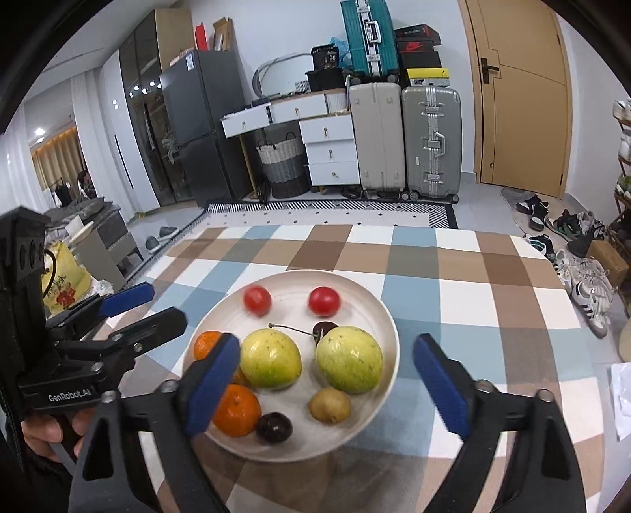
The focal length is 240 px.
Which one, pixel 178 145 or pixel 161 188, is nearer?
pixel 178 145

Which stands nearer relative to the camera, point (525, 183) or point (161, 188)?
point (525, 183)

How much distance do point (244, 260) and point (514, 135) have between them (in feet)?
6.778

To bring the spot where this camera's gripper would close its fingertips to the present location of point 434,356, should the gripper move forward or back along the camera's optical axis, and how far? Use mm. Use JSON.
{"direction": "back", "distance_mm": 45}

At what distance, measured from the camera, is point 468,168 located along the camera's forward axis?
1.582 metres

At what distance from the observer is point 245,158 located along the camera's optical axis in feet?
5.654

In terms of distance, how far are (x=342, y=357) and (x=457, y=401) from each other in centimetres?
10.1

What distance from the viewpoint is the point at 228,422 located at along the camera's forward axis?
0.140 m

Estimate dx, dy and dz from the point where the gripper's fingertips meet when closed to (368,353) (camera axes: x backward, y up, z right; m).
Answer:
(-0.029, -0.018, 0.027)

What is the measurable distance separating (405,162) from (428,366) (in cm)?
151.8

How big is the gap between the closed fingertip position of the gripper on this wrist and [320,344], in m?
0.042

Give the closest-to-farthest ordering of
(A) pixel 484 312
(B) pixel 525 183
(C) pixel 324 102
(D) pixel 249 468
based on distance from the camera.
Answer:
(D) pixel 249 468 < (A) pixel 484 312 < (C) pixel 324 102 < (B) pixel 525 183

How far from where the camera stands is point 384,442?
0.471ft

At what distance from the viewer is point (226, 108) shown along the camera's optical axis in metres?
1.533

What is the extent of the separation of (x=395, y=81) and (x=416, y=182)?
0.657 meters

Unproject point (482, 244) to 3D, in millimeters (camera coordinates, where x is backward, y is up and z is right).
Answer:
(-299, 43, 225)

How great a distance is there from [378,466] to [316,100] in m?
1.624

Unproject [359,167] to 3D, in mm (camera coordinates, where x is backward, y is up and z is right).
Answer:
(-1451, 682, 210)

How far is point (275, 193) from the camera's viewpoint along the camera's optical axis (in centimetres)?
178.9

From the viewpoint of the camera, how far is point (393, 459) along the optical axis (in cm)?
13.1

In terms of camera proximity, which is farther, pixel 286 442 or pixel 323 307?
pixel 323 307

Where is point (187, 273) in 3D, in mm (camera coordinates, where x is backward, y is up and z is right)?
(-364, 0, -239)

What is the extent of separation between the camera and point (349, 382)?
6.04 inches

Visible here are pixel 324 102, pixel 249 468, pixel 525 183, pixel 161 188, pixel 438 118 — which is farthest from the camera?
pixel 161 188

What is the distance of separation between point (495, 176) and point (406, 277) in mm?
1936

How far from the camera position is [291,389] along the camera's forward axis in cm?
18.8

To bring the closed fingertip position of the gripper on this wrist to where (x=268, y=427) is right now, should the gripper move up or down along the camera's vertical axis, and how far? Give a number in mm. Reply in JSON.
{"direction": "down", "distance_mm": 71}
